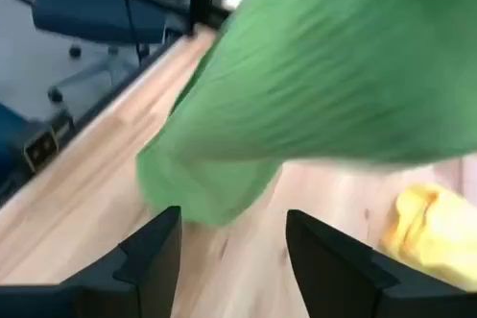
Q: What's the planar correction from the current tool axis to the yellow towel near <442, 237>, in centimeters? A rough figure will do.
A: 29 centimeters to the right and 16 centimeters down to line up with the yellow towel near <442, 237>.
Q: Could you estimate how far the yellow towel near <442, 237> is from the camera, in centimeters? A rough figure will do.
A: It's 39 centimeters away.
